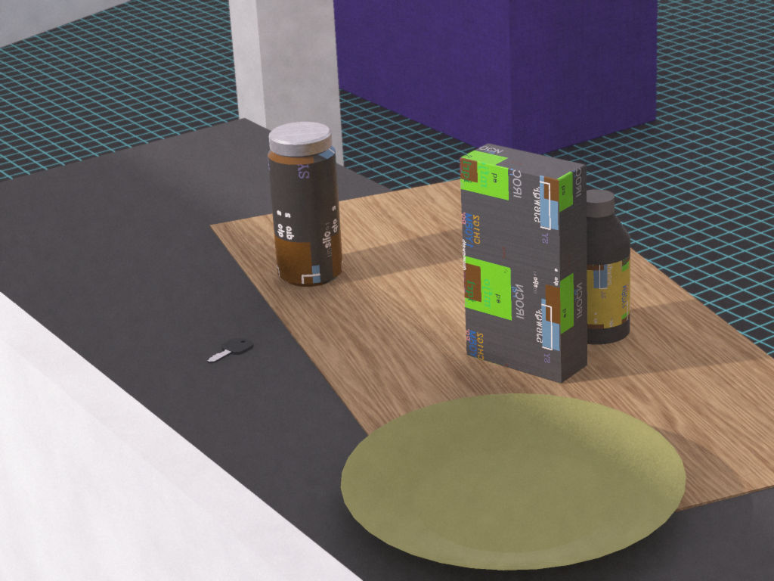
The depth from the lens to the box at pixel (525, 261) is 1.5 metres.
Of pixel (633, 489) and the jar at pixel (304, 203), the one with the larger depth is the jar at pixel (304, 203).
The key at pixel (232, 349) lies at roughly 1.6 metres from the camera.
